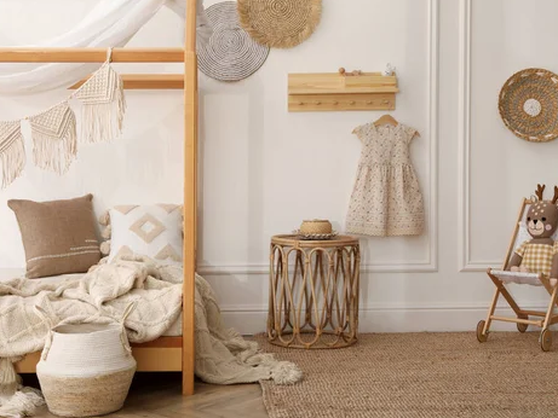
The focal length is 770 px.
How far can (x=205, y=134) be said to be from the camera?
432cm

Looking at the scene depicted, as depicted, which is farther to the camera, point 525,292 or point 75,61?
point 525,292

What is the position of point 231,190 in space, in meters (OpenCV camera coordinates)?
(-0.27, -0.11, 4.34)

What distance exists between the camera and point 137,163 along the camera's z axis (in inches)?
169

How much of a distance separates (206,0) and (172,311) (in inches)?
79.3

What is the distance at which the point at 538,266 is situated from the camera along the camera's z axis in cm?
409

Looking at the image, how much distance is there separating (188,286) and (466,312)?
202 cm

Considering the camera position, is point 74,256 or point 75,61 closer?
point 75,61

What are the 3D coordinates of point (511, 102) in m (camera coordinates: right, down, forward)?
(1.34, -0.62, 4.44)

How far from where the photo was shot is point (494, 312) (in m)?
4.47

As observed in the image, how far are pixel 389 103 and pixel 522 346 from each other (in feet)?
4.94

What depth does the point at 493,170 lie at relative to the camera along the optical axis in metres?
4.47

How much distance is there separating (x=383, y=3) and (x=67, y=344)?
2.69 m

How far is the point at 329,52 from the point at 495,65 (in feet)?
3.18

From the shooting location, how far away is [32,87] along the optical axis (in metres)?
3.48

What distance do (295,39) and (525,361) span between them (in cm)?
210

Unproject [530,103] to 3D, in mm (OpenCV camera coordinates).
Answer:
(1453, -611, 4456)

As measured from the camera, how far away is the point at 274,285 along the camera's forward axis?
4.07 meters

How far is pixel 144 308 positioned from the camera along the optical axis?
308 centimetres

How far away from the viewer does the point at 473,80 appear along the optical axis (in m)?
4.44

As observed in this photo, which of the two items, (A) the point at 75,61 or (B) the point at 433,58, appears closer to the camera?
(A) the point at 75,61
